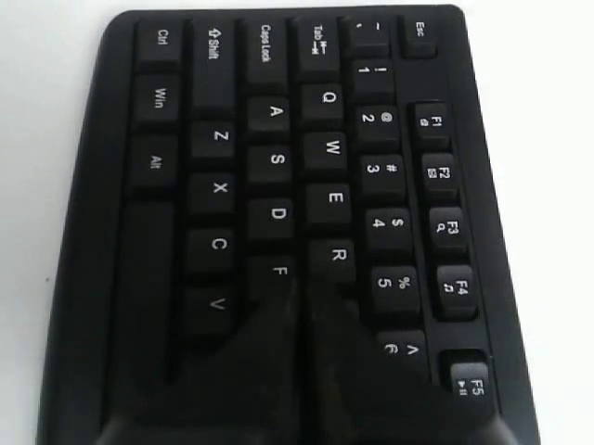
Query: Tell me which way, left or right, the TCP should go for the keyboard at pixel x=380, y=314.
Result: Right.
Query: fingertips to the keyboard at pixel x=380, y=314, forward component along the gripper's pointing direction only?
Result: 0.017 m.
